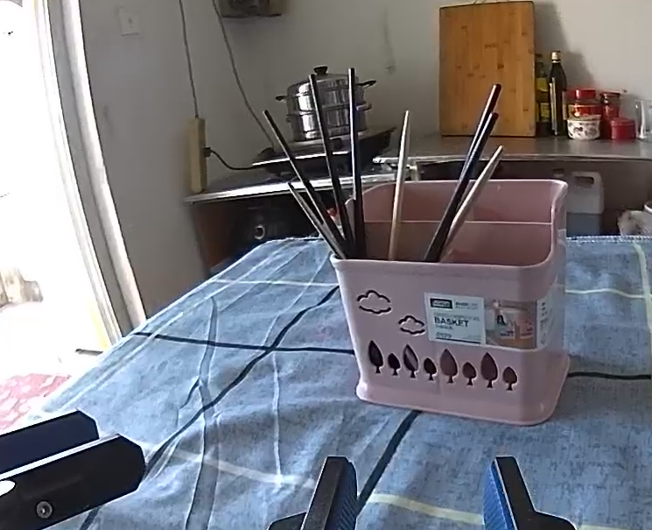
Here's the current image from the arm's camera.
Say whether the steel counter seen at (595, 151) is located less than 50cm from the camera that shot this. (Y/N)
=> N
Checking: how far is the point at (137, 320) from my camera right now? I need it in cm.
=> Approx. 157cm
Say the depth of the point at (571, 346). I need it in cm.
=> Approx. 39cm
